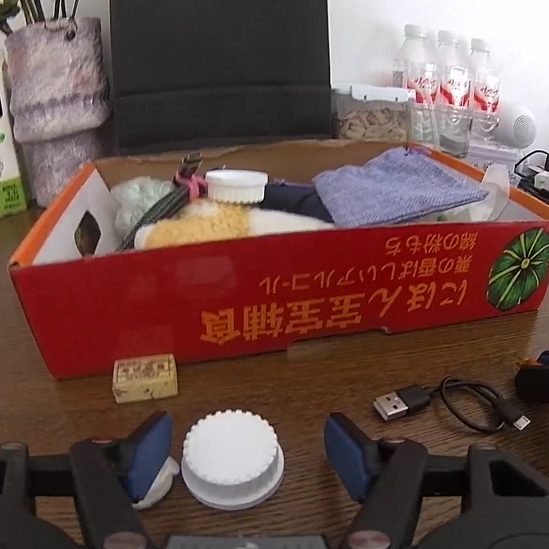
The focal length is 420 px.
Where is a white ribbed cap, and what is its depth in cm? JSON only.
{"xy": [231, 467], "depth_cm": 14.6}
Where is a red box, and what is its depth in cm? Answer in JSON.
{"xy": [225, 299], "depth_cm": 19.6}
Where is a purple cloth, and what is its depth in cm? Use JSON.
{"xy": [411, 190], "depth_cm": 24.8}
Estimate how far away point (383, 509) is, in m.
0.069
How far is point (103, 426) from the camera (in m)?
0.185
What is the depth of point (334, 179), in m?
0.302
